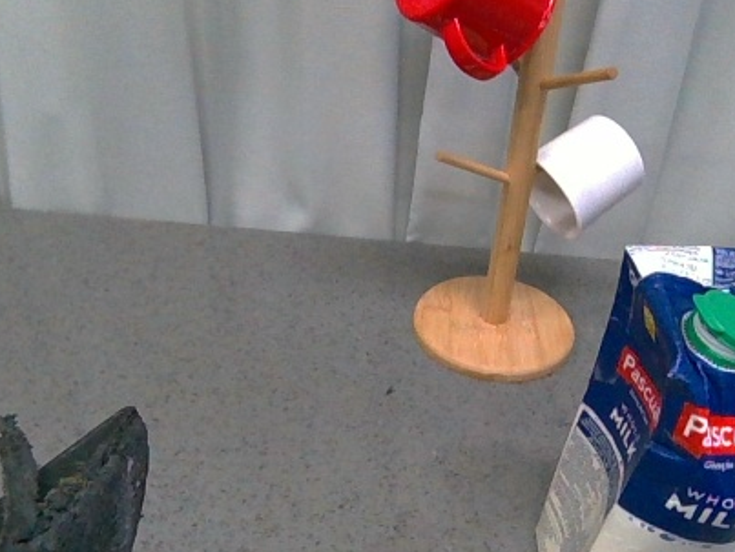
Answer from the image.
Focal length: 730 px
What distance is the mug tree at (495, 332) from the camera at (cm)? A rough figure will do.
Approximately 58 centimetres.
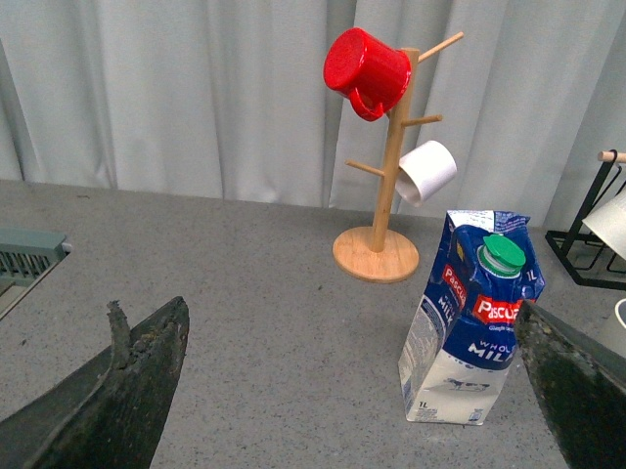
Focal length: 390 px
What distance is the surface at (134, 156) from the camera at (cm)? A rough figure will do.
Approximately 70 centimetres.
